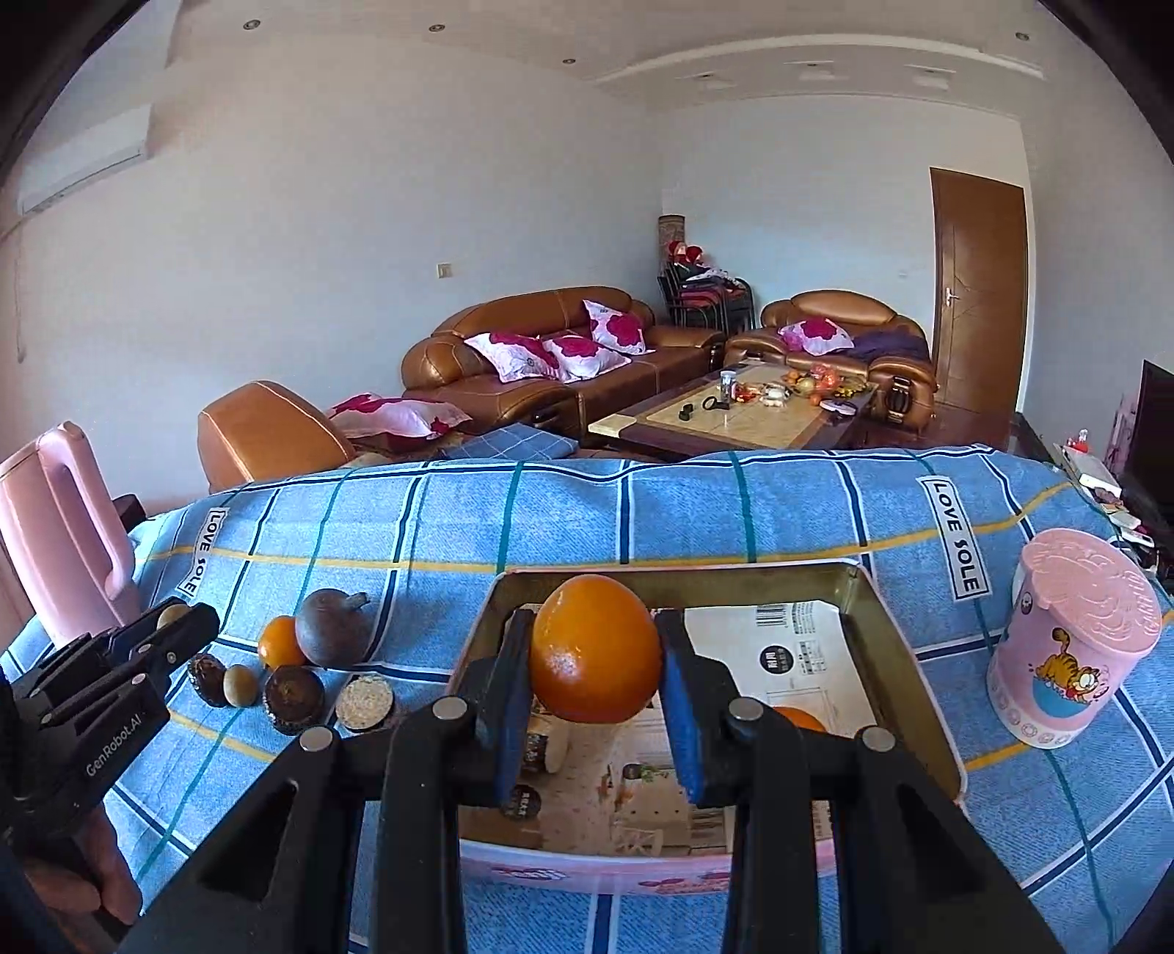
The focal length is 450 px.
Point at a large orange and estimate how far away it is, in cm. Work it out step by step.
Position in the image: (596, 643)
Edge pixels: (532, 642), (661, 656)
Span in the image = √((661 - 532)² + (656 - 642)²) = 130 px
Actual span ≈ 3.0 cm
Distance from the camera = focal length × actual span / span in the image = 450 × 3.0 / 130 = 10.4 cm
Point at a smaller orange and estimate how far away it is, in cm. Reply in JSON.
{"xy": [279, 647], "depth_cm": 21.8}
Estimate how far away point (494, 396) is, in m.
1.88
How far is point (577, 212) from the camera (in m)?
2.94
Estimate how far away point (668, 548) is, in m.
0.27
